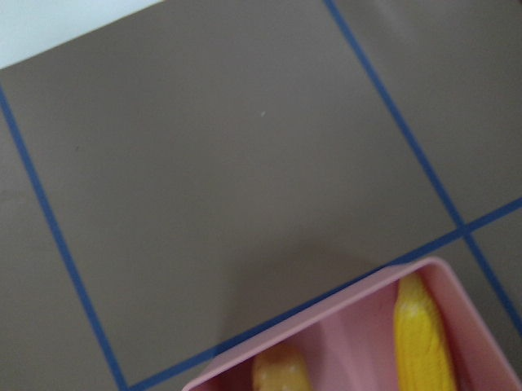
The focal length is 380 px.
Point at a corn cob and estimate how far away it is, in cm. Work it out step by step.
Location: (422, 356)
Opposite edges: (394, 337), (444, 331)
Apparent span = √((444 - 394)² + (337 - 331)²) = 50 px
Real span ≈ 4.3 cm
Depth = focal length · real span / apparent span = 380 · 4.3 / 50 = 32.7 cm
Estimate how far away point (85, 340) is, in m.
0.399
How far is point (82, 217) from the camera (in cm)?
41.8
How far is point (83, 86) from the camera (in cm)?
44.0
